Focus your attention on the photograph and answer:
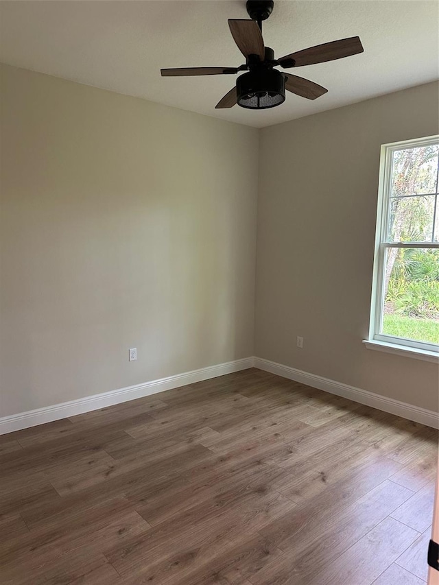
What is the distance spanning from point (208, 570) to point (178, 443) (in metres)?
1.14

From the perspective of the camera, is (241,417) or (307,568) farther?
(241,417)

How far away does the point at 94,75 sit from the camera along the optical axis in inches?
116

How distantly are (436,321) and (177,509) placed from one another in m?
2.38

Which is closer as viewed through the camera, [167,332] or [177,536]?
[177,536]

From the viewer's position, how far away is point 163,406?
11.5 feet

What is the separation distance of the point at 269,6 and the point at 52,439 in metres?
3.02

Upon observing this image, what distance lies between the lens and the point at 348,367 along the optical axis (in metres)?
3.71

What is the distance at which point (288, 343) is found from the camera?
426cm

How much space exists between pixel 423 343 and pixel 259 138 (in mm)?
2655

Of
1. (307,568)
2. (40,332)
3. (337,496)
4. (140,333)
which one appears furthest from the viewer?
(140,333)

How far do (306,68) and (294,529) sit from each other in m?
2.87

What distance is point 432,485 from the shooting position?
2377 millimetres

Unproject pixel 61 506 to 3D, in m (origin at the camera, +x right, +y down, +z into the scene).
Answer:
(-0.86, 1.16, 2.19)

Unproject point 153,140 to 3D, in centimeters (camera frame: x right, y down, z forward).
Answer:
(-58, -134, 356)

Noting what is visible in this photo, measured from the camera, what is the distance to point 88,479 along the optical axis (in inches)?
95.7

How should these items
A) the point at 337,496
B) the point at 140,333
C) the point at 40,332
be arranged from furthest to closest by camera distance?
the point at 140,333
the point at 40,332
the point at 337,496

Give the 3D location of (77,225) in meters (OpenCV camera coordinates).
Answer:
(-1.12, -0.53, 3.18)

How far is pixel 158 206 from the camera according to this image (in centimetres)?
365

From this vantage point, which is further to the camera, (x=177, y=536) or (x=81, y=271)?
(x=81, y=271)

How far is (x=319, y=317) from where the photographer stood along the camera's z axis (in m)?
3.93

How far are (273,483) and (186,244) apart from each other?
7.46ft

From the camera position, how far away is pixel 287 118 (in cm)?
397
